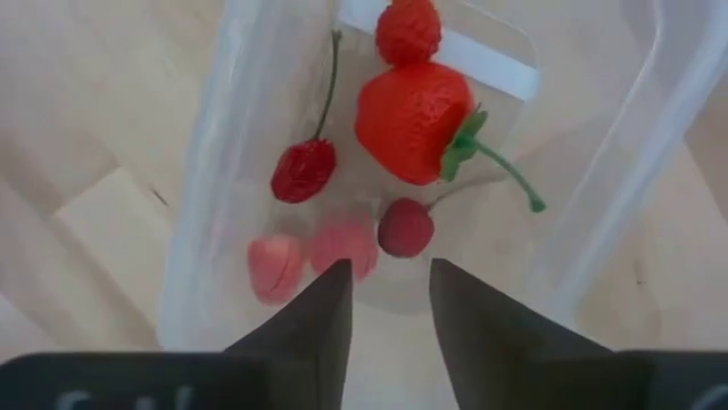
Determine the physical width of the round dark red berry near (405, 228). ~22 mm
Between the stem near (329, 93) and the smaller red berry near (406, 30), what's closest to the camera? The smaller red berry
